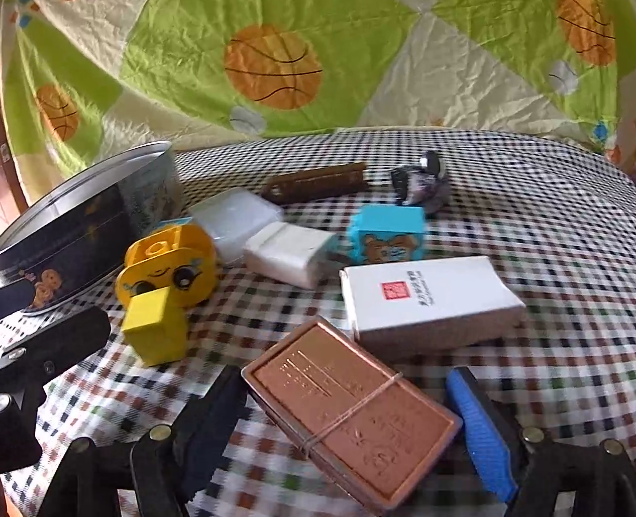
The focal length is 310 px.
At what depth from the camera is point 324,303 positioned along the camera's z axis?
165mm

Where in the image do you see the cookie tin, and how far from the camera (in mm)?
(86, 223), 193 mm

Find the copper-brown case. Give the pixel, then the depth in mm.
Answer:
[352, 409], 93 mm

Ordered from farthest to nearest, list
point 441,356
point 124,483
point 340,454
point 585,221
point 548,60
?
point 548,60
point 585,221
point 441,356
point 340,454
point 124,483

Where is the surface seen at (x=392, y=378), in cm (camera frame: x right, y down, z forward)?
(2.6, 4.2, 10.0)

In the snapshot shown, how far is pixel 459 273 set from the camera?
134 millimetres

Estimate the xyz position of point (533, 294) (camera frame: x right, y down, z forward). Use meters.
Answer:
(0.126, 0.019, 0.149)

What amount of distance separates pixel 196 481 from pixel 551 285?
0.673 ft

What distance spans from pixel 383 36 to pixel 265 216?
37.2cm

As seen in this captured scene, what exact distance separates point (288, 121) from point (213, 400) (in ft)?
1.623

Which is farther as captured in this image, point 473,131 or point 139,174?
point 473,131

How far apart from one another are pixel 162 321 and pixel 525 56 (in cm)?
57.9

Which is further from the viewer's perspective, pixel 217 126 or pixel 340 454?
pixel 217 126

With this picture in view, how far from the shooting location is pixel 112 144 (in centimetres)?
52.1

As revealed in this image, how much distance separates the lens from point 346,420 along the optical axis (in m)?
0.089

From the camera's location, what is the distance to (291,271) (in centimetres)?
17.2

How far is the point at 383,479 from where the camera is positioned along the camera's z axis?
0.072m

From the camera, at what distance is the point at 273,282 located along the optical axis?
0.185 meters

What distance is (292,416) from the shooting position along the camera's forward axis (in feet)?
0.303
